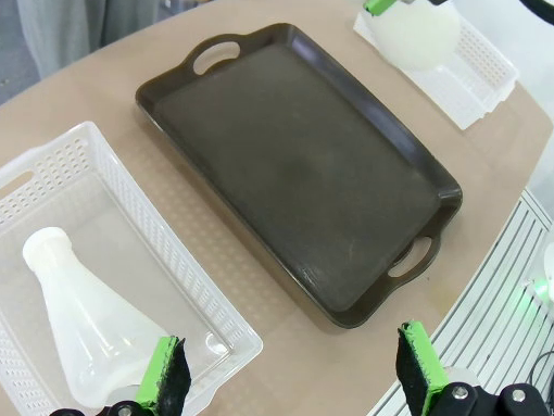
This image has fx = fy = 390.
Input: What depth does the camera see the surface at 243,123 at?
Output: 50.3cm
Input: Could you tell me how far apart the surface at 243,123 and the surface at 54,236 really are?
Output: 27.4cm
Input: I need to know: is the surface at 127,110 over 20cm from the camera? True or false?
Output: true
Input: the surface at 54,236 vs the surface at 272,364, which is further away
Output: the surface at 272,364
Input: In this image, which is closer: the surface at 12,0 or the surface at 34,342?
Output: the surface at 34,342
Input: Under 80cm from the camera, the surface at 506,20? True or false?
Output: false
